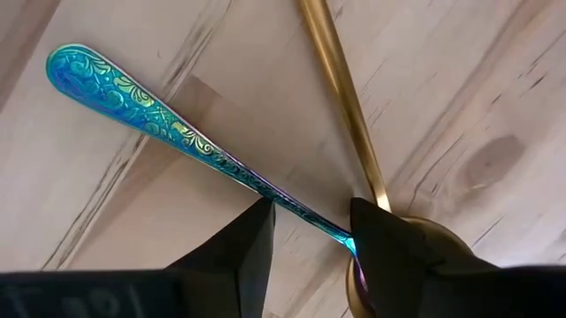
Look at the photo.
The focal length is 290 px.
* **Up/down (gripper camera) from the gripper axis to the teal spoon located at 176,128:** Up
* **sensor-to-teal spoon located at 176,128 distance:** 8.5 centimetres
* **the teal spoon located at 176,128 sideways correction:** Left: 4.4 centimetres
